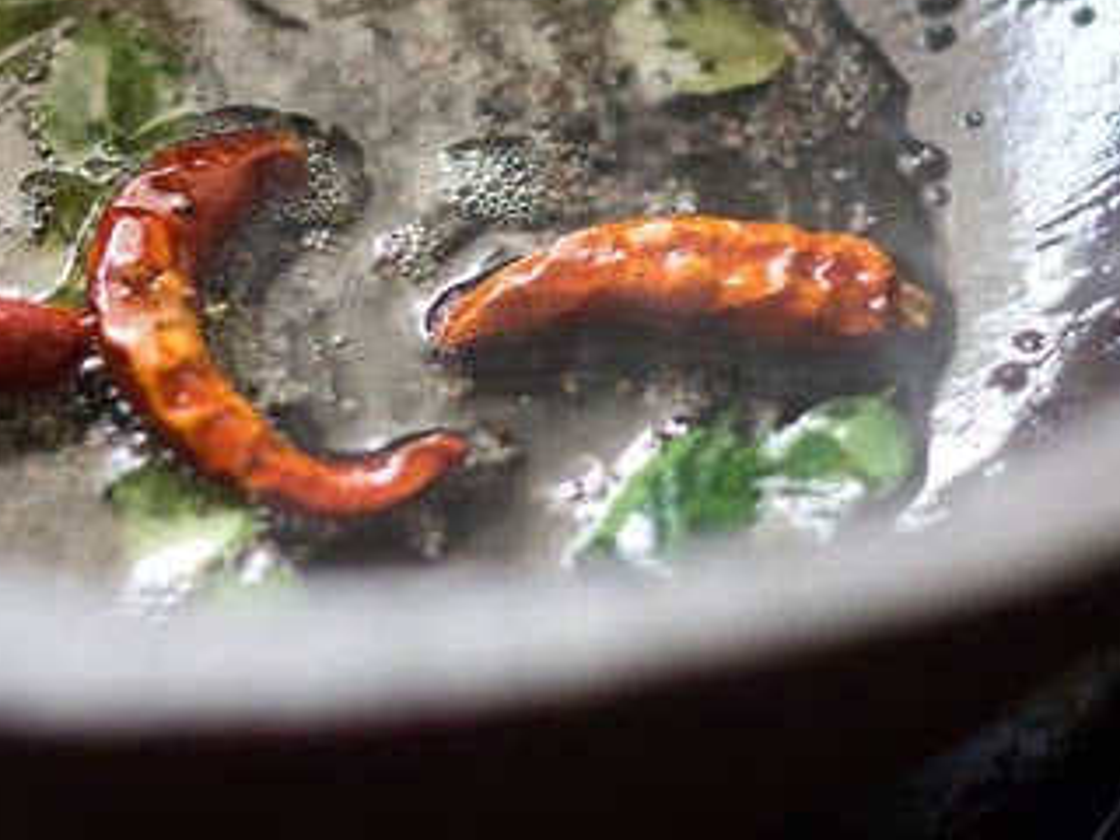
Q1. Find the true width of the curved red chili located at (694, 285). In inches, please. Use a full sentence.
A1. The width across the curved red chili located at (694, 285) works out to 0.4 in.

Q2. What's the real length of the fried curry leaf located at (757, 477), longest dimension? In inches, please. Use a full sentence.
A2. Based on the photo, the length of the fried curry leaf located at (757, 477) is estimated at 1.4 in.

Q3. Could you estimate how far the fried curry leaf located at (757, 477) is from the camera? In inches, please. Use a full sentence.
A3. Relative to the camera, the fried curry leaf located at (757, 477) sits at a depth of 14.4 in.

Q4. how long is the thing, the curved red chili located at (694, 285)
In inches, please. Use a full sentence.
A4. Taking its longest dimension, the curved red chili located at (694, 285) measures about 2.0 in.

